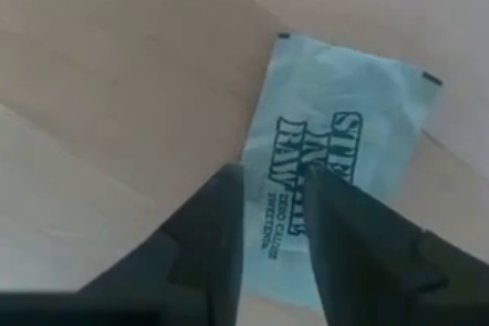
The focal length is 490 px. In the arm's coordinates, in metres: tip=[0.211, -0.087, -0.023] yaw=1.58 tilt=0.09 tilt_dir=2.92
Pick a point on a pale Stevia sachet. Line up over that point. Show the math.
Pale Stevia sachet: pixel (330, 158)
Where the gripper would land: (277, 187)
Offset right in the image ~ 0.011 m
Offset up in the image ~ 0.008 m
Image right, in the arm's axes = (cos(yaw), sin(yaw)) = (cos(1.58), sin(1.58)) = (-0.009, 1.000)
Image up, in the arm's axes = (-sin(yaw), cos(yaw)) = (-1.000, -0.009)
Move = offset right * image right + offset up * image up = 0.011 * (-0.009, 1.000) + 0.008 * (-1.000, -0.009) = (-0.008, 0.011) m
Goal = tip + move = (0.211, -0.087) + (-0.008, 0.011) = (0.203, -0.076) m
Length of the move = sqrt((-0.008)**2 + 0.011**2) = 0.014 m
Already lined up (within 0.02 m)? 0.014 < 0.02, so yes
